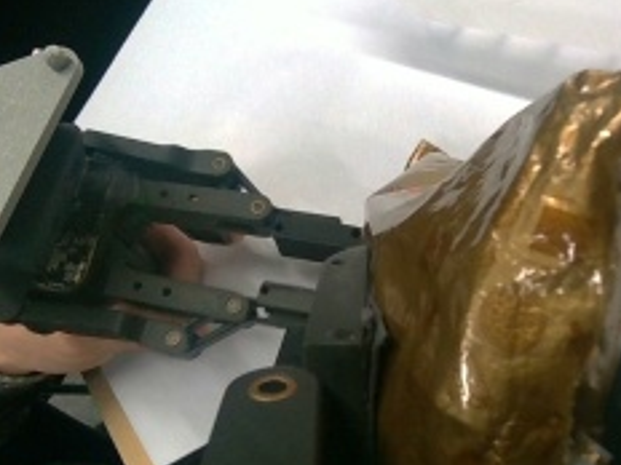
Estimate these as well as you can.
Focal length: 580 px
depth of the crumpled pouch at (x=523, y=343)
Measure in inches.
2.3 inches

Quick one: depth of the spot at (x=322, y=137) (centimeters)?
28.1 centimeters

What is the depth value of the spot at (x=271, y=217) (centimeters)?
21.8 centimeters

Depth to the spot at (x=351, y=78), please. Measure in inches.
11.1 inches

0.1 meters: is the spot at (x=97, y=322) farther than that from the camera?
Yes

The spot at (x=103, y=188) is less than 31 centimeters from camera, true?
Yes

